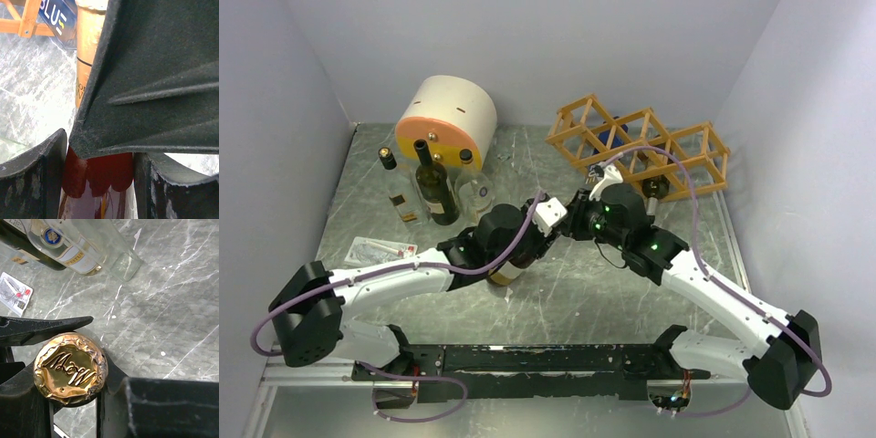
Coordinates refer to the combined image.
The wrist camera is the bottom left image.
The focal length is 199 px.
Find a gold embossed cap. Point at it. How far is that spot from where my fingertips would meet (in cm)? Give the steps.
Where the fingertips would meet: pixel (78, 352), depth: about 14.9 cm
Gold embossed cap: pixel (70, 368), depth: about 8.4 cm
Ahead = object depth - fingertip depth = 8.4 - 14.9 = -6.5 cm
Right of the fingertips: about -0.1 cm
Down from the fingertips: about -0.1 cm
Straight-line distance = sqrt(ahead^2 + right^2 + down^2) = sqrt((-6.5)^2 + (-0.1)^2 + (-0.1)^2) = 6.5 cm
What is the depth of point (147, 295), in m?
0.348
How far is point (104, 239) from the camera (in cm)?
37.6
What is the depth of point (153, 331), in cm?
33.3
